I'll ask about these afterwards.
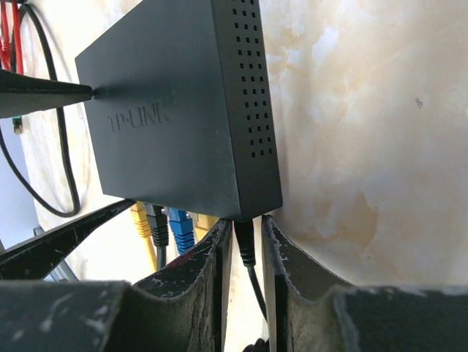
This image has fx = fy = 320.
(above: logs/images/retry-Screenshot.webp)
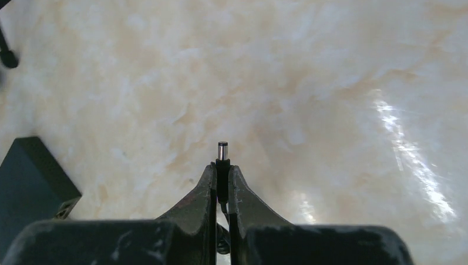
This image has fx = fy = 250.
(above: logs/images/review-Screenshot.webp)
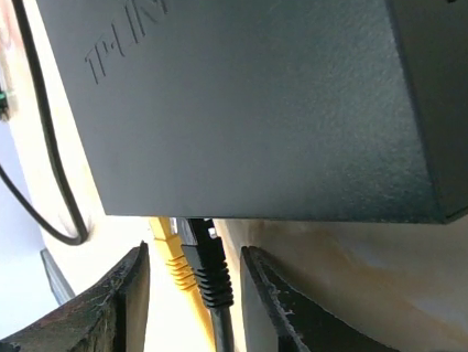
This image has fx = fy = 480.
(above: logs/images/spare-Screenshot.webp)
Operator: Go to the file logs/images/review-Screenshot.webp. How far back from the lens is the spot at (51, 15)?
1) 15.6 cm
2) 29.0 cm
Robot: 2
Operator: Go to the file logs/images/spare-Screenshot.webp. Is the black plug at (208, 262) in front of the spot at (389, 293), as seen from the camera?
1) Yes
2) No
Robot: 2
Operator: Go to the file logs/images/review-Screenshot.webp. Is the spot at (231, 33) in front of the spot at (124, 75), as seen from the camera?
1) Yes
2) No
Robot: 1
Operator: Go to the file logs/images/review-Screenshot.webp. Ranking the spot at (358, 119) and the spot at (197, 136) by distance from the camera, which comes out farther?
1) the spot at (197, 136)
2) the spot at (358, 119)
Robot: 1
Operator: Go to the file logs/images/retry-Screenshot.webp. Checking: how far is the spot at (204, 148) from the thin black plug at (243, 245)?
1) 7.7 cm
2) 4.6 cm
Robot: 2
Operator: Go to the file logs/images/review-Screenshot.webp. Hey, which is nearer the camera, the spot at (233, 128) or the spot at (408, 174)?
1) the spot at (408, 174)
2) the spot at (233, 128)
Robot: 1
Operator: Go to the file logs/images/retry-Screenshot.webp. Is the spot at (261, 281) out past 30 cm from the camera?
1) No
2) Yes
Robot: 1
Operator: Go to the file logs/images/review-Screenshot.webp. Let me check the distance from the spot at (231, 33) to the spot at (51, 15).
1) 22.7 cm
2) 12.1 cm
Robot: 1
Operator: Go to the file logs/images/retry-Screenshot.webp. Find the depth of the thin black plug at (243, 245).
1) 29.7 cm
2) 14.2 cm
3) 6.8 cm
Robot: 2
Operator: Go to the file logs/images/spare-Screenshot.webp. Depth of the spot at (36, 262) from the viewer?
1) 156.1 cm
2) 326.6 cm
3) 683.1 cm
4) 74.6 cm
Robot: 4
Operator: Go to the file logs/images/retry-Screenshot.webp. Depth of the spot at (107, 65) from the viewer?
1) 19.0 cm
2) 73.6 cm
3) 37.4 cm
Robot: 1
